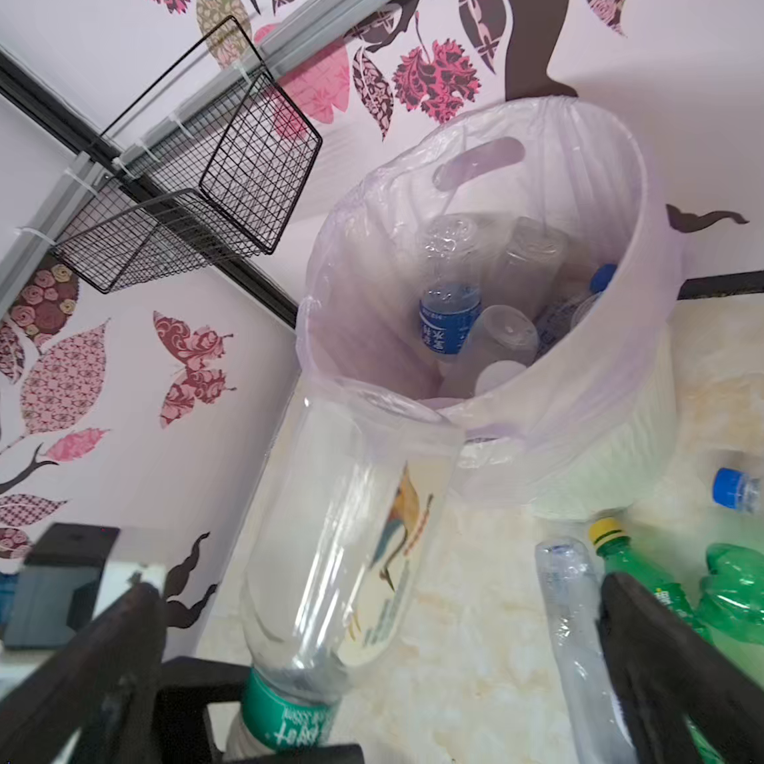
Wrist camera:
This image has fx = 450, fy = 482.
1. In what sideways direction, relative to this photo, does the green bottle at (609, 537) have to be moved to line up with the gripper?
Left.
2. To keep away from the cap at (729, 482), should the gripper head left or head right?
Left.
